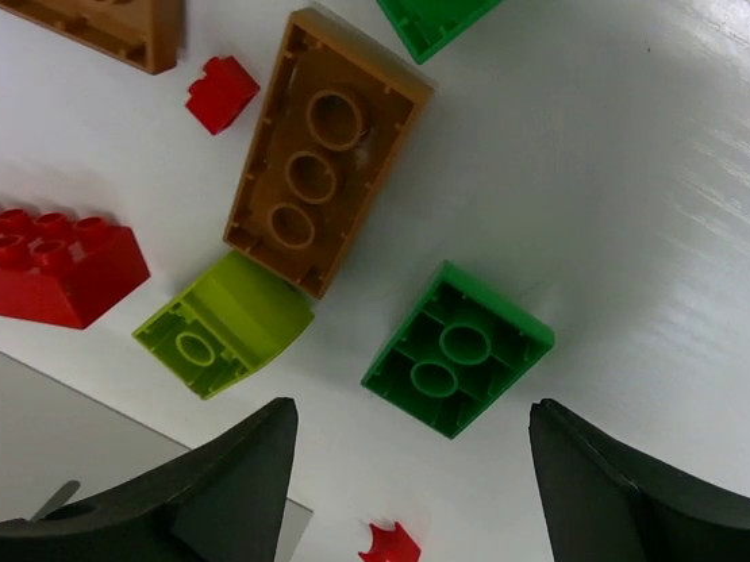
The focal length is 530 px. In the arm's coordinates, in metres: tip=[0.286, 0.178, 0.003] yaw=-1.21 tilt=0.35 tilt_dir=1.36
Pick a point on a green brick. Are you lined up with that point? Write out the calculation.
Green brick: at (464, 345)
Where the gripper would land: (413, 404)
Offset right in the image ≈ 0.012 m
Offset up in the image ≈ 0.021 m
Image right, in the arm's axes = (cos(yaw), sin(yaw)) = (cos(-1.21), sin(-1.21)) = (0.353, -0.936)
Image up, in the arm's axes = (-sin(yaw), cos(yaw)) = (0.936, 0.353)
Move = offset right × image right + offset up × image up = 0.012 × (0.353, -0.936) + 0.021 × (0.936, 0.353) = (0.024, -0.004) m
Target = tip + move = (0.286, 0.178) + (0.024, -0.004) = (0.310, 0.174) m
Distance to move = √(0.024² + (-0.004)²) = 0.024 m
Lined up (within 0.02 m)? 0.024 ≥ 0.02, so no
